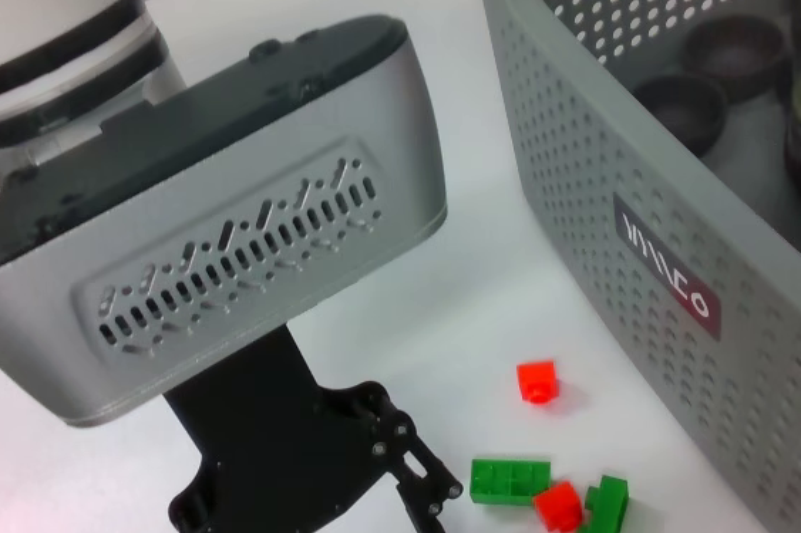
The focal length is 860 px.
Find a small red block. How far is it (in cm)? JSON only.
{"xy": [559, 509], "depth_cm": 32.5}
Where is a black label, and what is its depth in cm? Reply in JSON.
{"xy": [695, 296], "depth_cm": 26.1}
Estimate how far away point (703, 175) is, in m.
0.225
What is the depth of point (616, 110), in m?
0.248
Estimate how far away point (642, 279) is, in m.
0.295
